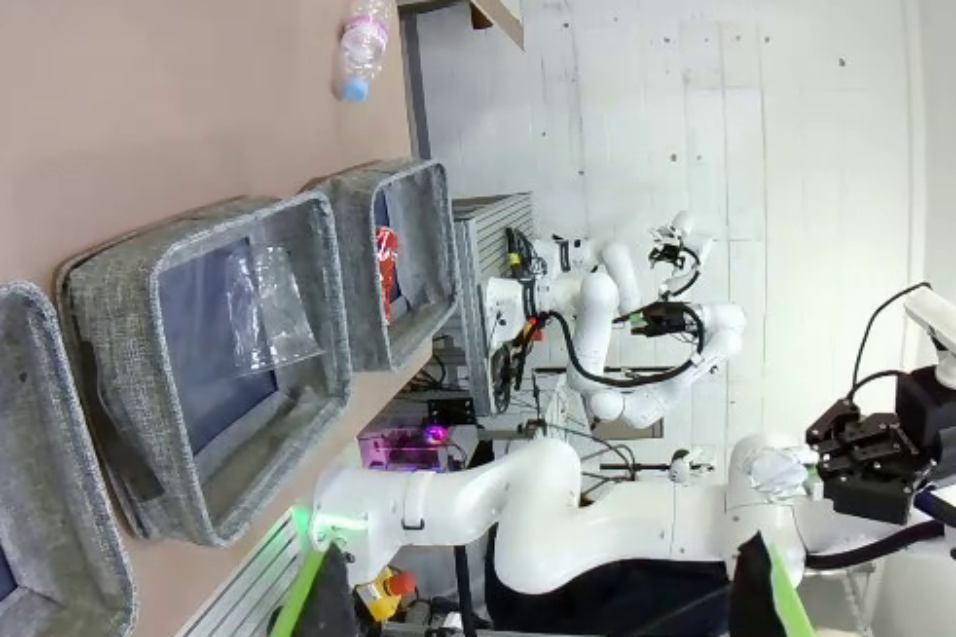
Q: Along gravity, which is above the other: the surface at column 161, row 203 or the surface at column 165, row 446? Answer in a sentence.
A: The one that's higher is the surface at column 165, row 446.
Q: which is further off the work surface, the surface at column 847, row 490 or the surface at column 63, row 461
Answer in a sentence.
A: The one that's higher is the surface at column 847, row 490.
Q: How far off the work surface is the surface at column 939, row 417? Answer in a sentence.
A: Measured up from the work surface, the surface at column 939, row 417 is at 0.589m.
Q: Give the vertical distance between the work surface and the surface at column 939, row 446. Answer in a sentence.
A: Measured up from the work surface, the surface at column 939, row 446 is at 0.592m.
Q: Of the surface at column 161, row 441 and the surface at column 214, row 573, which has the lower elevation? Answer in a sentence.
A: Of the surface at column 161, row 441 and the surface at column 214, row 573, the surface at column 214, row 573 is lower.
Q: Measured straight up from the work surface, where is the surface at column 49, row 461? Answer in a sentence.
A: The surface at column 49, row 461 is 0.032m above the work surface.
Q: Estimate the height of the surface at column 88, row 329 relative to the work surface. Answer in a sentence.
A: Relative to the work surface, the height of the surface at column 88, row 329 is 0.031m.
